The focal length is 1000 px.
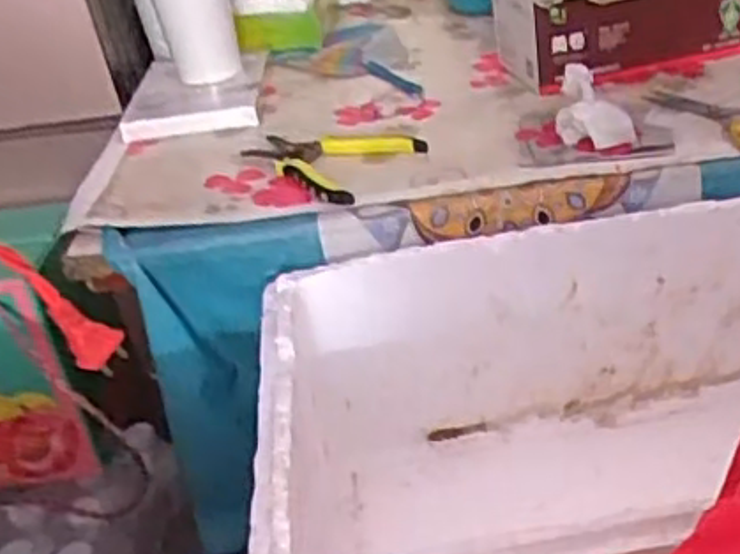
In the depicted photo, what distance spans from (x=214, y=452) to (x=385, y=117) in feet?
1.129

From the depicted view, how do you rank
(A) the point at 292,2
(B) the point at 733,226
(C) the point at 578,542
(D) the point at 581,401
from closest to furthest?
(C) the point at 578,542, (B) the point at 733,226, (D) the point at 581,401, (A) the point at 292,2

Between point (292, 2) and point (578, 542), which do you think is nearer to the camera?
point (578, 542)

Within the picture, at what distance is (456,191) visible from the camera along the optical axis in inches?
32.70

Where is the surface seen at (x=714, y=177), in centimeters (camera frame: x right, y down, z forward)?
(28.8, -8.4, 80.2)

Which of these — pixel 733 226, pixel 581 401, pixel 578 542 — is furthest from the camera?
pixel 581 401

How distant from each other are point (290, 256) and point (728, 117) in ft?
1.335

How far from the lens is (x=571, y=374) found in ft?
2.866

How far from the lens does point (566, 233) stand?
0.799 meters

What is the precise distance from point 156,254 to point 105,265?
0.135 ft

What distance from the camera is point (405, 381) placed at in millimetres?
869

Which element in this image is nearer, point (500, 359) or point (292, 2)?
point (500, 359)

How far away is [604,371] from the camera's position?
872mm

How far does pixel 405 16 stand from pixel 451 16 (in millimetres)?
59

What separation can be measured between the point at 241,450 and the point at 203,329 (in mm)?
118

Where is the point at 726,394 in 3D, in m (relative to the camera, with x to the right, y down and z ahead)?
(0.330, 0.110, 0.886)

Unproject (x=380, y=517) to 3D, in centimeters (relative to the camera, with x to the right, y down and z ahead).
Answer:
(1.2, 20.0, 84.4)

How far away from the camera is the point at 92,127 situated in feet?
3.415

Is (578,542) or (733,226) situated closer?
(578,542)

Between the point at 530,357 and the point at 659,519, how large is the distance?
0.336 meters

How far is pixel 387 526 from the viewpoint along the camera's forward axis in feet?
2.745

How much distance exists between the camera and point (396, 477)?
2.857 feet

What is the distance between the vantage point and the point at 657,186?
0.809 metres
